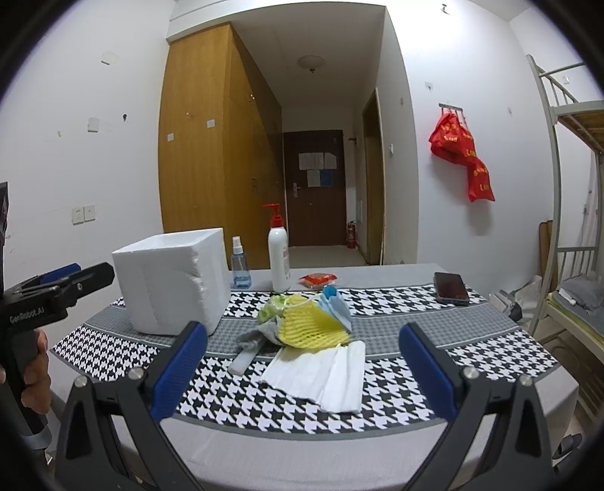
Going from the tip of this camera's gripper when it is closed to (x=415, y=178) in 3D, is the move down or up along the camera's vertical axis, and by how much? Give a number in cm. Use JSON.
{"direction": "up", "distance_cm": 54.0}

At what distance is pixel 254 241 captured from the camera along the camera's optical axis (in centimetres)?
217.1

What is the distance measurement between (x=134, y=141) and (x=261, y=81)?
1772mm

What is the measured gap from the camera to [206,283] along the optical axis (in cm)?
35.4

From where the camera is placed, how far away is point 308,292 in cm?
51.8

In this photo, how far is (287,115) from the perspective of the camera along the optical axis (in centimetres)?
355.1

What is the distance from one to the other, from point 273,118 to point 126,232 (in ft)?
8.587

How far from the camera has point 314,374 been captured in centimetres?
26.9

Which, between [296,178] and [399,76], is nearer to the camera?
[399,76]

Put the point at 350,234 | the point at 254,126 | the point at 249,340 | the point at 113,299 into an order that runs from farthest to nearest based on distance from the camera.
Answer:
the point at 350,234, the point at 254,126, the point at 113,299, the point at 249,340

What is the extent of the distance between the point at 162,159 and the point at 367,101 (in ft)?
7.517

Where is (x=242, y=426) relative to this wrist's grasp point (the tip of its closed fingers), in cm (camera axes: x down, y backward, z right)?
(14.2, -6.0, -6.4)

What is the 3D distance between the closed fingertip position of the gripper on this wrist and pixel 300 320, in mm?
191

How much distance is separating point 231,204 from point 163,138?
0.813 meters

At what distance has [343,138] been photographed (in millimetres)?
3583

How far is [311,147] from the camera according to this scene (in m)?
3.688

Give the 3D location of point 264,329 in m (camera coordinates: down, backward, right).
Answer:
(0.103, -0.312, -0.054)

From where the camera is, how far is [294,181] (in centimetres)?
386.8

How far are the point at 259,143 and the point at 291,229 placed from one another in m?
1.984

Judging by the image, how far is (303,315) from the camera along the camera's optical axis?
320mm

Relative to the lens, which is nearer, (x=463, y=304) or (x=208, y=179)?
(x=463, y=304)

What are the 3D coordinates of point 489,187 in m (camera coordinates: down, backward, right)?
(-0.458, -1.108, 1.242)

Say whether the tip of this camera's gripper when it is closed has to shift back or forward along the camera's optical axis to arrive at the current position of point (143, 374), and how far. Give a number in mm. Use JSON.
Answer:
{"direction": "back", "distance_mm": 69}

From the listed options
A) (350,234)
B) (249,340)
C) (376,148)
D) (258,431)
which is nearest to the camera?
(258,431)

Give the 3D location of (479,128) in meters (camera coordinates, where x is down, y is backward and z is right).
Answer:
(-0.904, -1.079, 1.254)

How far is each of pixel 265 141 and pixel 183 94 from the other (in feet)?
4.442

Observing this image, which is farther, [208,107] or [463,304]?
[208,107]
